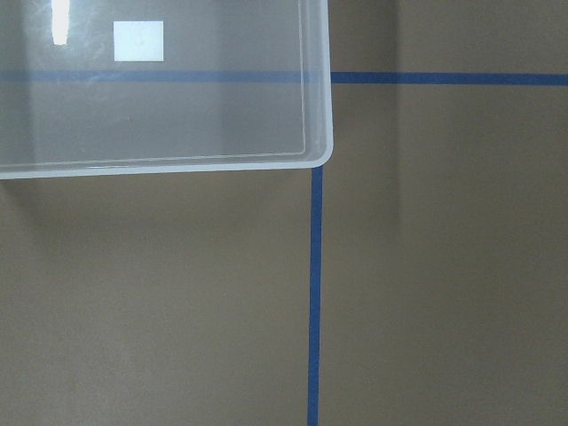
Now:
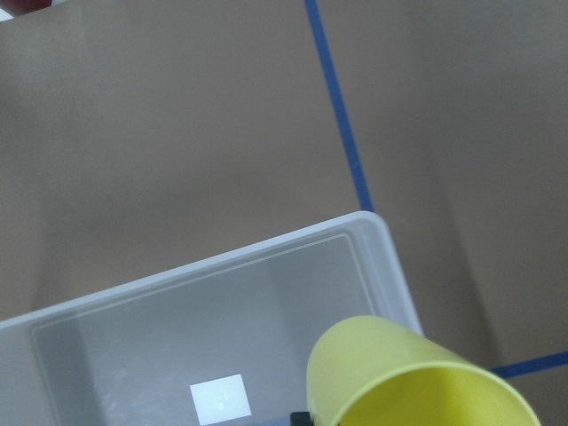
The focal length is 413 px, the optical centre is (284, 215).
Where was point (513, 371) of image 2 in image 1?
[406, 77]
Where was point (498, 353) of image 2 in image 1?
[397, 59]
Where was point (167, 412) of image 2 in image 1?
[87, 41]
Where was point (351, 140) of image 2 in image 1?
out of view
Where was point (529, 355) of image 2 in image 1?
[424, 68]
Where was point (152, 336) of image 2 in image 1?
out of view
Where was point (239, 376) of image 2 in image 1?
[161, 24]
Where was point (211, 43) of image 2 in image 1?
out of view
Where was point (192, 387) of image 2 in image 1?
[115, 23]
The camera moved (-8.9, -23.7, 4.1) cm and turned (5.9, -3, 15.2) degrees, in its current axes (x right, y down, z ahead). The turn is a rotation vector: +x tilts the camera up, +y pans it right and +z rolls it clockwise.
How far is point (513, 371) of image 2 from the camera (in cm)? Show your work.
In image 1: (406, 77)
Lens distortion: small
Corrected for the turn = (406, 77) rotated by (-5.9, 3, -15.2) degrees = (391, 92)
Parallax in y = 92 - 371 = -279 px
Pixels from centre = 92 - 215 = -123 px
Depth = (focal length * move down - pixels from centre * move ahead) / parallax = (413 * (-23.7) - (-123) * 4.1) / (-279) = (-9788.1 - (-504.3)) / (-279) = -9283.8 / (-279) = 33.3 cm
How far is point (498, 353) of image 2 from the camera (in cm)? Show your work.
In image 1: (397, 59)
Lens distortion: small
Corrected for the turn = (397, 59) rotated by (-5.9, 3, -15.2) degrees = (377, 78)
Parallax in y = 78 - 353 = -275 px
Pixels from centre = 78 - 215 = -137 px
Depth = (focal length * move down - pixels from centre * move ahead) / parallax = (413 * (-23.7) - (-137) * 4.1) / (-275) = (-9788.1 - (-561.7)) / (-275) = -9226.4 / (-275) = 33.6 cm
